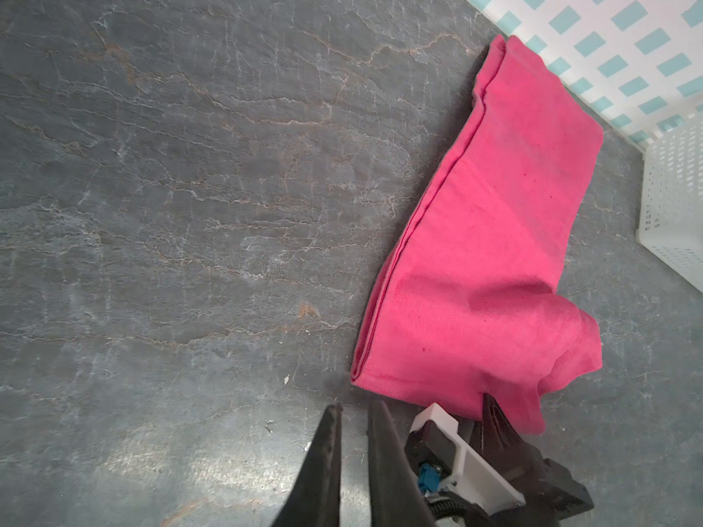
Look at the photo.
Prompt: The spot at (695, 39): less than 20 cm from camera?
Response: no

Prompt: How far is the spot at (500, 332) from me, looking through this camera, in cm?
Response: 32.4 cm

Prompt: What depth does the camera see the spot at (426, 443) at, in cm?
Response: 23.4 cm

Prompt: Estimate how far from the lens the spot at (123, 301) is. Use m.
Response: 0.227 m

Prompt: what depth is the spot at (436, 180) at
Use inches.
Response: 12.9 in

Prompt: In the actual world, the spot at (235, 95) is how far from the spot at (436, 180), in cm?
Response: 21.9 cm

